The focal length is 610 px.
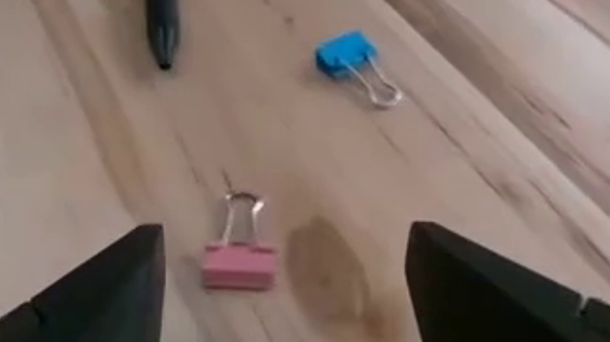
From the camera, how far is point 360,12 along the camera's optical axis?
0.187 metres

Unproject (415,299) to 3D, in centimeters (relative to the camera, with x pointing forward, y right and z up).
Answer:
(10.4, 1.8, -2.1)

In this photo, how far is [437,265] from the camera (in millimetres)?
95

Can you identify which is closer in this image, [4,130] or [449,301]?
[449,301]

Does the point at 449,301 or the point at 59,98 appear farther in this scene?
the point at 59,98

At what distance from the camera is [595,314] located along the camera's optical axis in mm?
75

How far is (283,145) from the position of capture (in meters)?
0.155

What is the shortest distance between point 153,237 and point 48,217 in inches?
2.13

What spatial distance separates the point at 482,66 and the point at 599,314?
111 mm

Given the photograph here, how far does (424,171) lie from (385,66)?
3.7cm

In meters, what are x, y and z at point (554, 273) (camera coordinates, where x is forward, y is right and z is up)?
(0.139, 0.053, -0.022)

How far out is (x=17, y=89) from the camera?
0.161 metres

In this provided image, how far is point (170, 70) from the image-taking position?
169mm

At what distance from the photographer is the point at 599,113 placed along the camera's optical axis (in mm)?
167

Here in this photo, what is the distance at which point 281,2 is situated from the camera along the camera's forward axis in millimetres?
188

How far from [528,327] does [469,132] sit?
9.3 centimetres

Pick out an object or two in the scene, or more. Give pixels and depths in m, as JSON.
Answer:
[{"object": "small pink binder clip", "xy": [240, 252], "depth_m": 0.134}]

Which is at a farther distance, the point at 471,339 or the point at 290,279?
the point at 290,279
